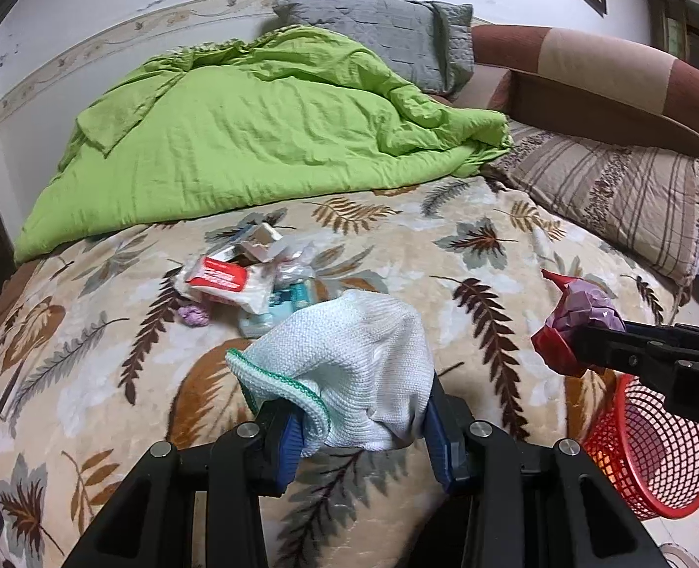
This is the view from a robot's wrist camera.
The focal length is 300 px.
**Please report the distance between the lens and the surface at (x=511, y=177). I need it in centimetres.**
Around 62.8 centimetres.

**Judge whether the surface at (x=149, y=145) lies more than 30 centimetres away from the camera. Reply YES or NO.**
YES.

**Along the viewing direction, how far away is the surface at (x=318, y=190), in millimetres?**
Around 572 millimetres.

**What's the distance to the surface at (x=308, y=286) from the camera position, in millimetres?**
Around 364 millimetres.

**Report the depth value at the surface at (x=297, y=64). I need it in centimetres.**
Around 64.5 centimetres.

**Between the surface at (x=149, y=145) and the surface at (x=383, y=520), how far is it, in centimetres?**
Around 70.8 centimetres.

